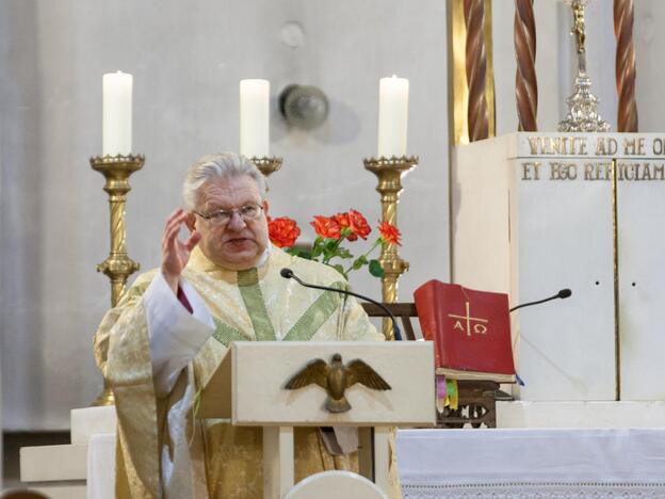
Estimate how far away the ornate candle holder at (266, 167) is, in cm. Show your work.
Edge pixels: (249, 158), (282, 158)
Real size across the view ≈ 11.2 cm
Apparent size = 282 - 249 = 33 px
Focal length ≈ 3270 px
Depth = focal length × real size / apparent size = 3270 × 11.2 / 33 = 1109.8 cm
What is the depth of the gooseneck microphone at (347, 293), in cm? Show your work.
Edge pixels: (281, 269), (403, 337)
Real size across the view ≈ 36.5 cm
Apparent size = √((403 - 281)² + (337 - 269)²) = 140 px
Depth = focal length × real size / apparent size = 3270 × 36.5 / 140 = 852.5 cm
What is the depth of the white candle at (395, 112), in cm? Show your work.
Edge pixels: (394, 75), (392, 157)
Real size across the view ≈ 27.7 cm
Apparent size = √((394 - 392)² + (157 - 75)²) = 82 px
Depth = focal length × real size / apparent size = 3270 × 27.7 / 82 = 1104.6 cm
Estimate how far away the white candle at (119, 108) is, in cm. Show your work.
Edge pixels: (118, 70), (117, 156)
Real size across the view ≈ 27.4 cm
Apparent size = √((118 - 117)² + (156 - 70)²) = 86 px
Depth = focal length × real size / apparent size = 3270 × 27.4 / 86 = 1041.8 cm
